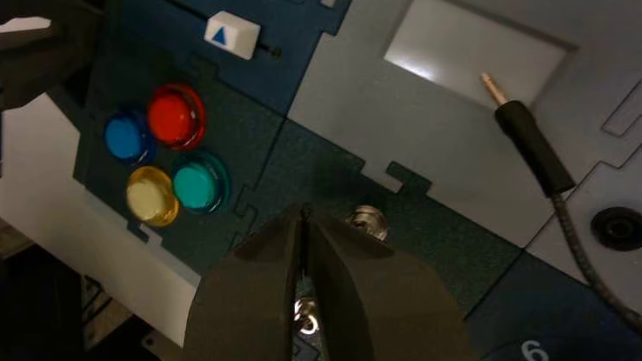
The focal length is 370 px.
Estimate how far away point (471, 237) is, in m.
0.133
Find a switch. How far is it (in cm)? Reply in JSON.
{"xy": [232, 32], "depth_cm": 13.8}
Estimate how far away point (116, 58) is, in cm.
18.5
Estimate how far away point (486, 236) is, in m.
0.131
